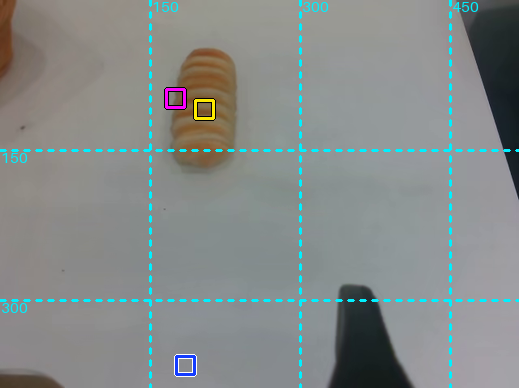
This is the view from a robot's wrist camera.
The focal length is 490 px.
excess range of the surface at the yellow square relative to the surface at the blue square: 7.6 centimetres
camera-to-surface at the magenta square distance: 51.2 centimetres
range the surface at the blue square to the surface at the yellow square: 23.6 centimetres
